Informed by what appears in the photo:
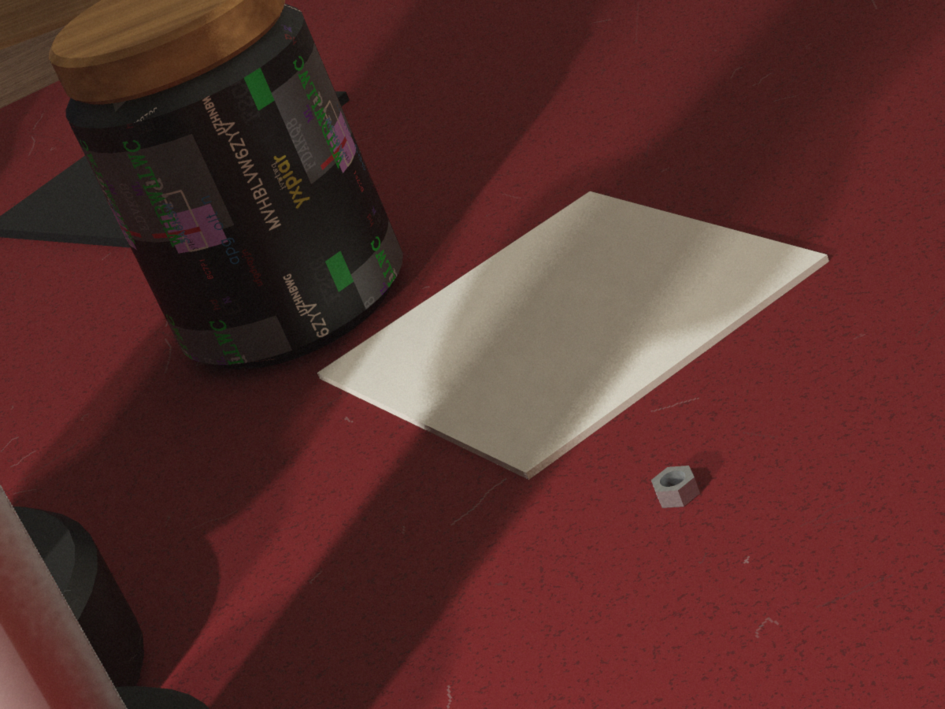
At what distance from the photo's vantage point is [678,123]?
65.8cm

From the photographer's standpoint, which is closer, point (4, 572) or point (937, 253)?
point (4, 572)

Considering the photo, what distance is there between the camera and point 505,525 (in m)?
0.49

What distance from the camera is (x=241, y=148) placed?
57.2 centimetres

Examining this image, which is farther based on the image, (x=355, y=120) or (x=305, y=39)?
(x=355, y=120)

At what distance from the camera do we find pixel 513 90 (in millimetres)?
734

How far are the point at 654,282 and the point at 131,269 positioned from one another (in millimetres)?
230

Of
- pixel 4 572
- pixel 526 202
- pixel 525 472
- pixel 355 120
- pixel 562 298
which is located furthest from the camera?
pixel 355 120

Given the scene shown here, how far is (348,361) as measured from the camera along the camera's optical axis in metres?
0.59

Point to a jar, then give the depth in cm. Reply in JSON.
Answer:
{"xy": [229, 172], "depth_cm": 57.4}

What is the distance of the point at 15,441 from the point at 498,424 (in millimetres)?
181

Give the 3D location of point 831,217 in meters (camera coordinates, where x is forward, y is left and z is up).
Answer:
(0.566, -0.102, 0.039)

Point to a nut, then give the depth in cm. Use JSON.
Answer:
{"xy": [676, 487], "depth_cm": 47.0}

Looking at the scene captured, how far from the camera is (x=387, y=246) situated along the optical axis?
61.6 cm

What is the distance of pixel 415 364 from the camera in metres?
0.57

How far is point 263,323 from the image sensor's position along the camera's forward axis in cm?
59.7

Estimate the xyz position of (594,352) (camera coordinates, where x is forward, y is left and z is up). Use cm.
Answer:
(54.3, -3.3, 0.1)

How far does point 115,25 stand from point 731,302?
197 millimetres

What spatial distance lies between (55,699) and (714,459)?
0.18 meters
